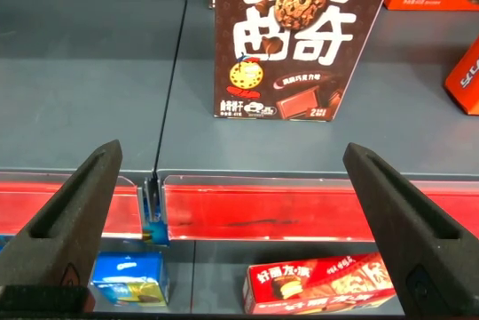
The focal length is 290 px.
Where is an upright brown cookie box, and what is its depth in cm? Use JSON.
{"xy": [286, 58], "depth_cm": 21.2}
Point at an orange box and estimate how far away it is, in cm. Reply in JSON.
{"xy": [477, 71], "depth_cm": 24.3}
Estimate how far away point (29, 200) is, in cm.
22.2
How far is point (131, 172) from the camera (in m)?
0.21
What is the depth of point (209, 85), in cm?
27.4
